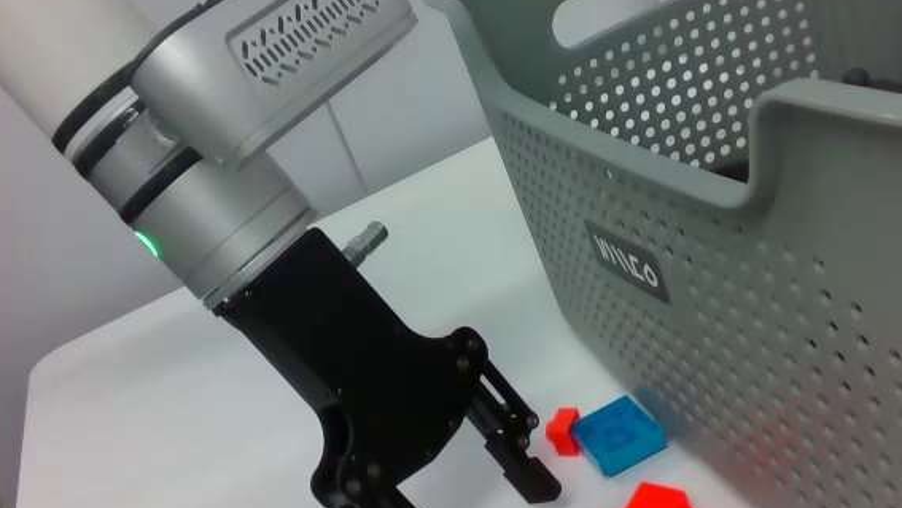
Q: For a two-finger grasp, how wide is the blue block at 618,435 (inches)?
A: about 1.2 inches
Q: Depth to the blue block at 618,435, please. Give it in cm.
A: about 39.8 centimetres
